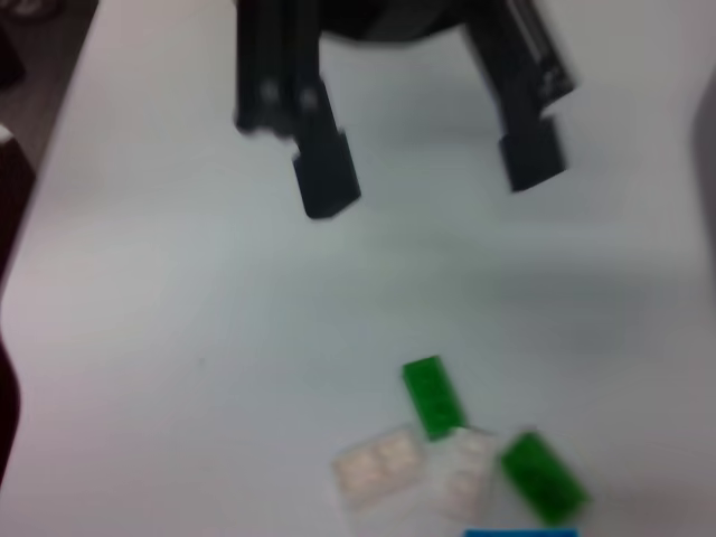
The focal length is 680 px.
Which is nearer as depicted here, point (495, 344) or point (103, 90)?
point (495, 344)

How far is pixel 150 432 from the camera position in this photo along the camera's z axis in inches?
10.70

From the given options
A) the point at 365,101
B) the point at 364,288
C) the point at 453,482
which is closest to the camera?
the point at 453,482

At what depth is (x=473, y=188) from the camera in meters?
0.338

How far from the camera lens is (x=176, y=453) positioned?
0.267 metres

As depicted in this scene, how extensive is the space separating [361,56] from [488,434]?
230 mm

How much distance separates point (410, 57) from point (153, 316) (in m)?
0.206

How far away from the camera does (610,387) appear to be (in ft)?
0.919

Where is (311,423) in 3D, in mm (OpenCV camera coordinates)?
(-21, 61, 273)

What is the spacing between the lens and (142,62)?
1.280 feet

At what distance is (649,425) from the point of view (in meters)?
0.272

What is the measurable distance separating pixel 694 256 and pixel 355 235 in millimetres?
156

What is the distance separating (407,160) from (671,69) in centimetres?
16.3

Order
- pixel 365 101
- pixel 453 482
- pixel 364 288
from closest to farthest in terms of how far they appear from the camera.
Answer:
pixel 453 482, pixel 364 288, pixel 365 101

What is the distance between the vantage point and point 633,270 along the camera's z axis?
1.018 feet

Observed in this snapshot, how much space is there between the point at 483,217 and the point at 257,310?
117mm

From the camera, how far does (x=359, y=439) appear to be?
0.269m

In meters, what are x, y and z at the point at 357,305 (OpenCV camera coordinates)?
(-0.003, 0.015, 0.302)

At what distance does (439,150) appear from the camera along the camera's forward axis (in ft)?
1.153

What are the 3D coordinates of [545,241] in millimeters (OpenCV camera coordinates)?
(85, -15, 320)

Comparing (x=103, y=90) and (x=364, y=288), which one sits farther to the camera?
(x=103, y=90)

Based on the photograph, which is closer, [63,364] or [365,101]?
[63,364]

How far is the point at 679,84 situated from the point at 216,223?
0.261 meters
